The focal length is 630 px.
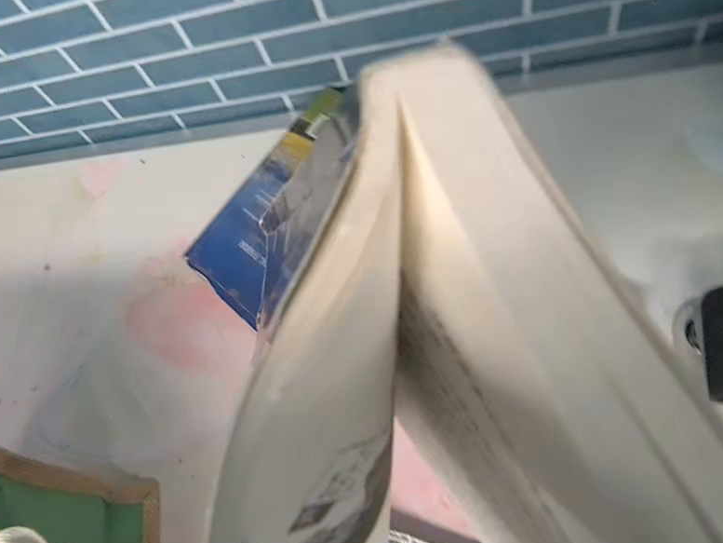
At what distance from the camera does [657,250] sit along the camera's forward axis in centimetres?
51.2

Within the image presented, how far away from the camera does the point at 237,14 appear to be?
51.3 cm

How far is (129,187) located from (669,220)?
1.520 feet

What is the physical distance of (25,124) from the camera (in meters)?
0.632

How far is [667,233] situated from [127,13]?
446 millimetres

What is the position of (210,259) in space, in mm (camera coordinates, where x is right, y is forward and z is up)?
(-138, 557, 10)

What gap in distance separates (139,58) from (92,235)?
178 millimetres

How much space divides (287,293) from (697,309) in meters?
0.414

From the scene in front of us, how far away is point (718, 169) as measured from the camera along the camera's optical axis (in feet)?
1.722

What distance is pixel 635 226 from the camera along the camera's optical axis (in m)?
0.520

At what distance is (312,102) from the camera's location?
0.601 m

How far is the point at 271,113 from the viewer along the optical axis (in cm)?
63.2

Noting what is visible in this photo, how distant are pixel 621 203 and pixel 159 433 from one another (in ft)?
1.301

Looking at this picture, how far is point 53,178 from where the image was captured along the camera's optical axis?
642 millimetres

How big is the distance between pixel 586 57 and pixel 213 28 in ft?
1.022

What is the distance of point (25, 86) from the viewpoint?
573 mm

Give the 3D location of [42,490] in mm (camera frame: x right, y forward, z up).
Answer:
(-188, 347, -122)

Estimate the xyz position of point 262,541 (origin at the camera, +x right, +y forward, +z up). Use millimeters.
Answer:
(-16, 97, -37)
